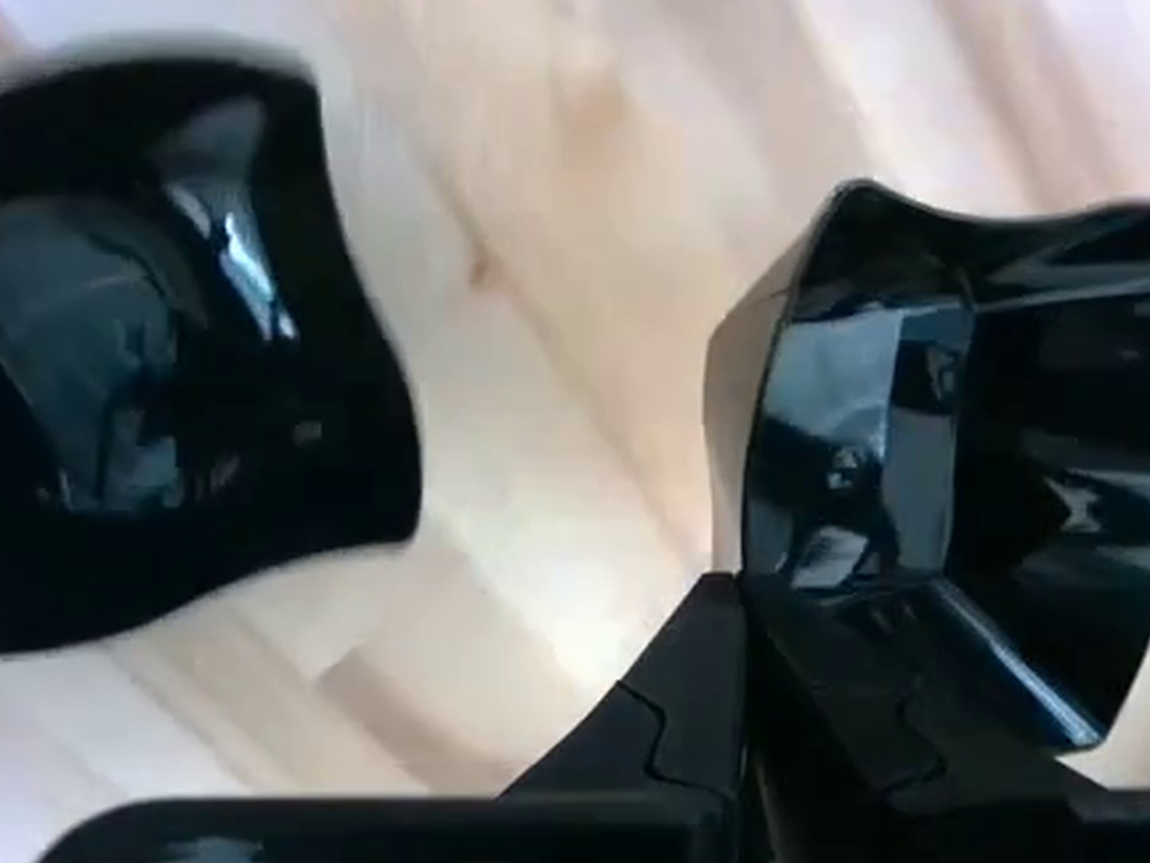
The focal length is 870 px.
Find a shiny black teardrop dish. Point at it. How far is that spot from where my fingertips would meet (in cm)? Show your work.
Where the fingertips would meet: pixel (765, 625), depth ~ 10.9 cm
Shiny black teardrop dish: pixel (126, 434), depth ~ 15.4 cm
Forward = object depth - fingertip depth = 15.4 - 10.9 = 4.5 cm
Right of the fingertips ~ -11.0 cm
Down from the fingertips ~ -2.6 cm
Total distance = sqrt(forward**2 + right**2 + down**2) = sqrt(4.5**2 + (-11.0)**2 + (-2.6)**2) = 12.2 cm
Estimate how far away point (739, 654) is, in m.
0.082
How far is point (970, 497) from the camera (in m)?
0.155
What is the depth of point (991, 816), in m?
0.044
